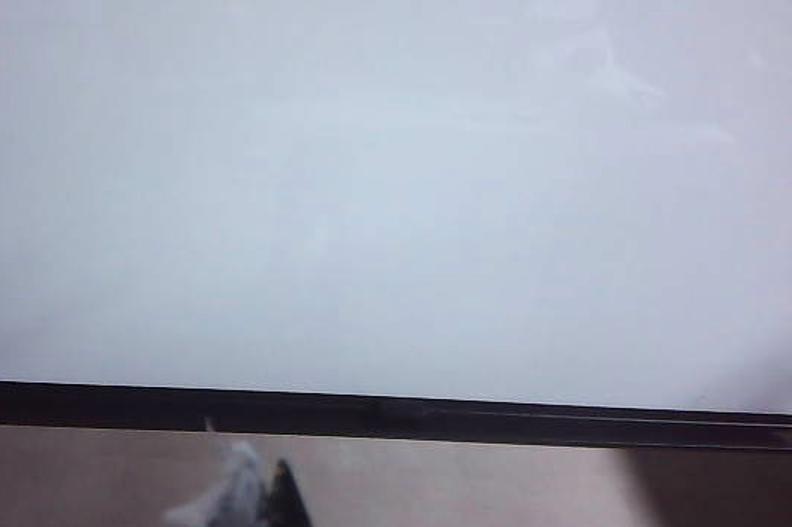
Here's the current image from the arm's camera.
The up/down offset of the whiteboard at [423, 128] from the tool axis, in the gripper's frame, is 6.7 cm down.
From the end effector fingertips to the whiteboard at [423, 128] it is 31.9 cm.
